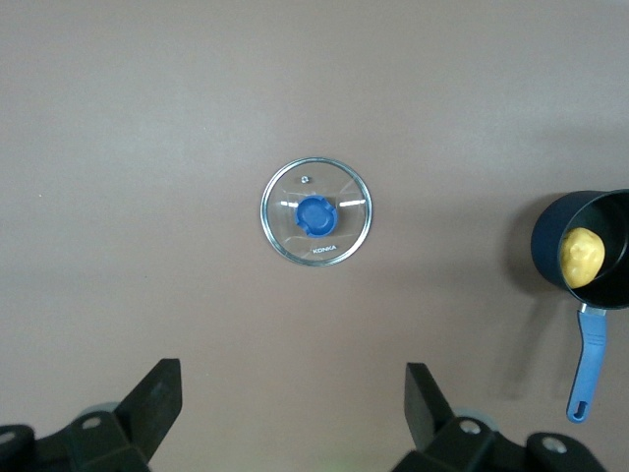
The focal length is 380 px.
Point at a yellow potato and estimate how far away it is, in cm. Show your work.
Pixel: (582, 253)
Edges: (560, 252), (601, 265)
Apparent size = √((601 - 560)² + (265 - 252)²) = 43 px
Real size ≈ 6.2 cm
Distance from the camera = focal length × real size / apparent size = 380 × 6.2 / 43 = 54.8 cm
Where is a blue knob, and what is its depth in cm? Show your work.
Pixel: (315, 215)
Edges: (300, 201), (331, 231)
Apparent size = √((331 - 300)² + (231 - 201)²) = 43 px
Real size ≈ 6.2 cm
Distance from the camera = focal length × real size / apparent size = 380 × 6.2 / 43 = 54.8 cm
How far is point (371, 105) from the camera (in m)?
0.576
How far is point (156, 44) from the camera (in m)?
0.562
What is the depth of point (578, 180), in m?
0.591
